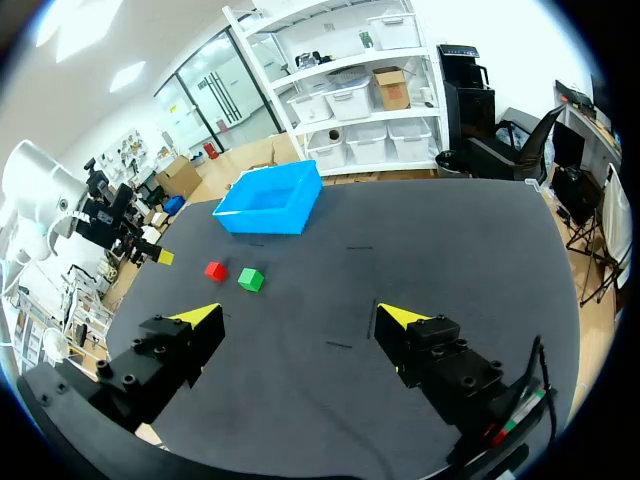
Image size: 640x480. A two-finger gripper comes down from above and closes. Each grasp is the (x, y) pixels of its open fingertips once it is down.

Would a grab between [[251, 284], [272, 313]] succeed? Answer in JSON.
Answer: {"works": false, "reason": "finger_hits_object"}

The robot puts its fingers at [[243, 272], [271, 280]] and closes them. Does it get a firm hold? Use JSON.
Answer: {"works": true}

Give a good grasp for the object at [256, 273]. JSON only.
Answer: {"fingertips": [[250, 301], [255, 265]]}

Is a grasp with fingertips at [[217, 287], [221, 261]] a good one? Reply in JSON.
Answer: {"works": true}

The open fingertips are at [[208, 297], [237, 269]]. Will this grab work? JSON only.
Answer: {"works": false, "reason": "misses"}

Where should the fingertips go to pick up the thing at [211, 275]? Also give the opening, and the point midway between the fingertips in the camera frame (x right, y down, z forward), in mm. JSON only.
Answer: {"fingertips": [[204, 285], [232, 260]], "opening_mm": 87, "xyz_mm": [-194, 85, 421]}

